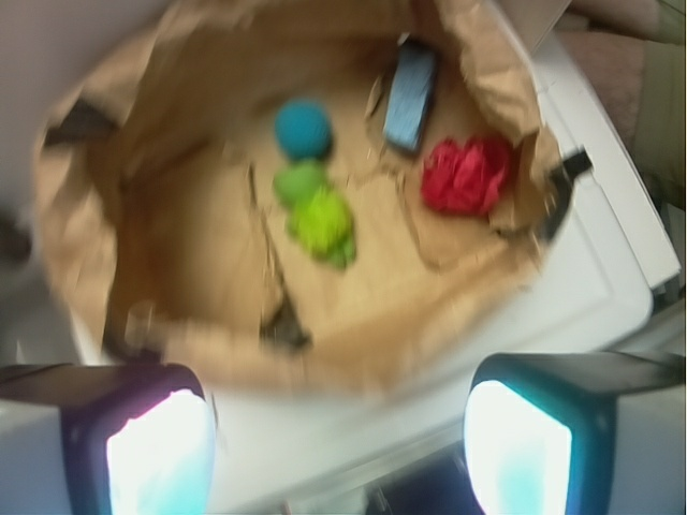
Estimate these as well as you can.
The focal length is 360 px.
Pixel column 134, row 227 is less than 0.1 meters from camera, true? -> nope
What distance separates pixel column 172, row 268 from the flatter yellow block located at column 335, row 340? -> flatter yellow block not visible
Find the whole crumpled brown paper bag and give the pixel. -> column 97, row 258
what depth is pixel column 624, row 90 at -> 0.369 meters
